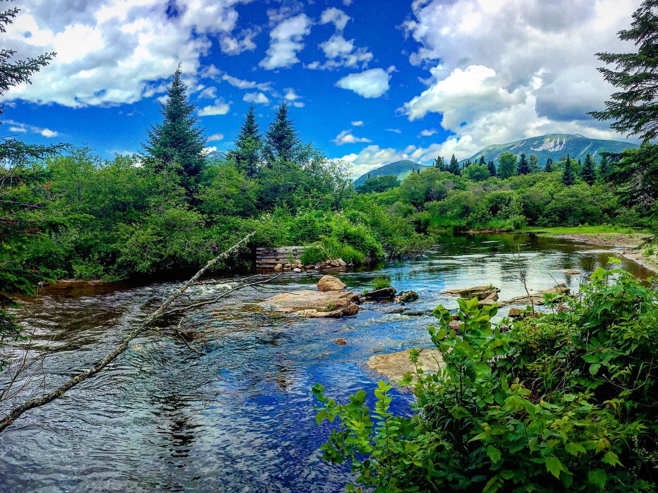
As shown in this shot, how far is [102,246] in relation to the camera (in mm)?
19910

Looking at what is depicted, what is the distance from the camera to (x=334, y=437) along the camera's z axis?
294cm

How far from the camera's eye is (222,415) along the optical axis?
6293 millimetres

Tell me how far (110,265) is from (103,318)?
9.23 m

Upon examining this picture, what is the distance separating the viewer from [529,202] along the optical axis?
55382 mm

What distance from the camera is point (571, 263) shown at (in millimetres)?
20078

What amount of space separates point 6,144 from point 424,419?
6944mm

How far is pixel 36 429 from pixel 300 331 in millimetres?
5754

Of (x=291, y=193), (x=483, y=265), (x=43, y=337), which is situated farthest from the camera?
(x=291, y=193)

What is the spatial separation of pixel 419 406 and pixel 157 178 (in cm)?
2347

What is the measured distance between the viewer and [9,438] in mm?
5765

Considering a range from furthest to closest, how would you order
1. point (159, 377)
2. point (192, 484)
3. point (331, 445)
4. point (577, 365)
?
point (159, 377), point (192, 484), point (577, 365), point (331, 445)

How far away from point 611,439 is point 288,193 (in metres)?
30.0

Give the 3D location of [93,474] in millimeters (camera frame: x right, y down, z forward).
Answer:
(-2817, 2742, 4958)

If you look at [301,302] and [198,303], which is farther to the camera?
[301,302]

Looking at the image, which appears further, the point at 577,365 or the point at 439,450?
the point at 577,365

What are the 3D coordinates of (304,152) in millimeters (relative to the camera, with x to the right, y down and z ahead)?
(-2272, -9097, 38988)

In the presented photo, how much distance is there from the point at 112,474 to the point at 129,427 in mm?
1088

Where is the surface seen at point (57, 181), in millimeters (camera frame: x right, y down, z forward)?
(-13182, -3150, 20185)

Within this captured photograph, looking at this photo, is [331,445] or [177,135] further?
[177,135]

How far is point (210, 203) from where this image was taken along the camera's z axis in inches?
1033

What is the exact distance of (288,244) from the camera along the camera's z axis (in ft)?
83.4

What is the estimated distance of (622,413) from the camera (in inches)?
133
